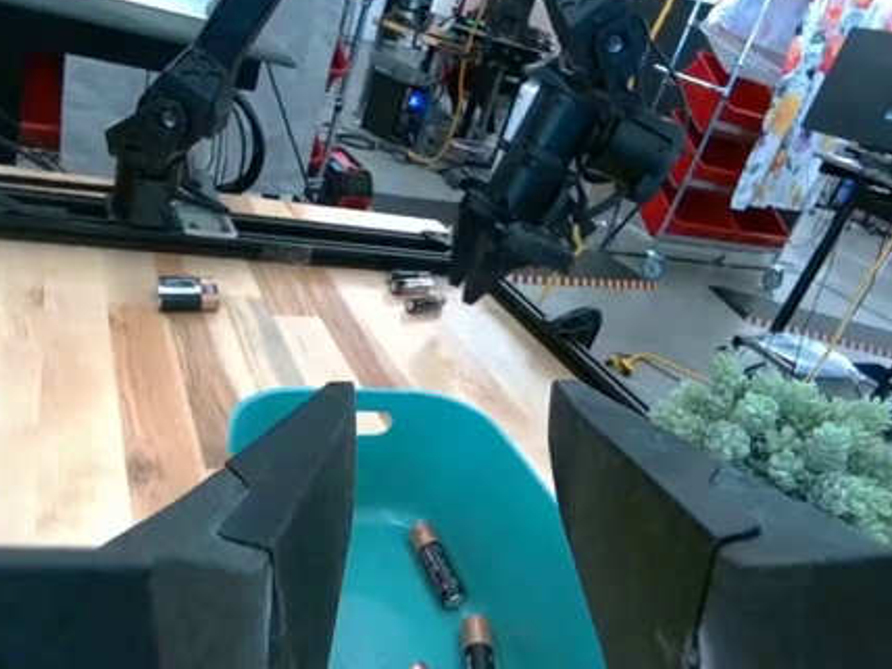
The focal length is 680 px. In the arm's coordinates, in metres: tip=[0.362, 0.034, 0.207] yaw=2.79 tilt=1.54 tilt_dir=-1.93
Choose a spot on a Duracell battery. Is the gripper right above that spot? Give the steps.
Duracell battery: at (432, 555)
Going straight down, the gripper lands: below the image
Offset right in the image ≈ 0.063 m
Offset up in the image ≈ 0.185 m
Image right, in the arm's axes = (cos(yaw), sin(yaw)) = (cos(2.79), sin(2.79)) = (-0.939, 0.344)
Image up, in the arm's axes = (-sin(yaw), cos(yaw)) = (-0.344, -0.939)
Move = offset right × image right + offset up × image up = 0.063 × (-0.939, 0.344) + 0.185 × (-0.344, -0.939) = (-0.123, -0.152) m
New position = tip + move = (0.362, 0.034) + (-0.123, -0.152) = (0.239, -0.118) m
Length of the move = √((-0.123)² + (-0.152)²) = 0.196 m
Lined up (within 0.02 m)? 0.196 ≥ 0.02, so no
